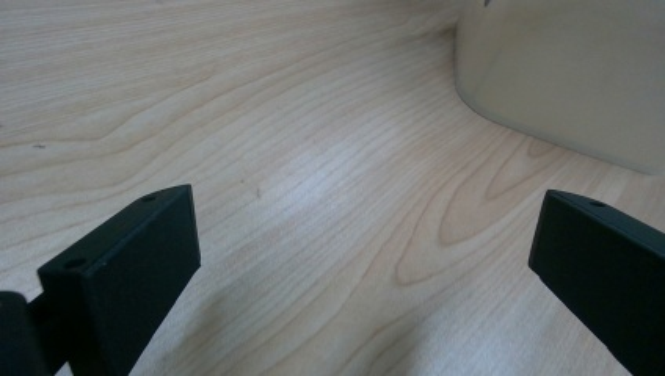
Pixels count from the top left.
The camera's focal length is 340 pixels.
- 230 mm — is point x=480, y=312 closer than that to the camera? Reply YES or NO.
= YES
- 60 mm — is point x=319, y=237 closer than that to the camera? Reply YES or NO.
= NO
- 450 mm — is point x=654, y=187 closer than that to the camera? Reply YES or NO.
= YES
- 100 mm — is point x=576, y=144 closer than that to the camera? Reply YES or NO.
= NO
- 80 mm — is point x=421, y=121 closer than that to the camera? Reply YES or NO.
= NO
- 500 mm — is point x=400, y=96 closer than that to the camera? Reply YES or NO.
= YES
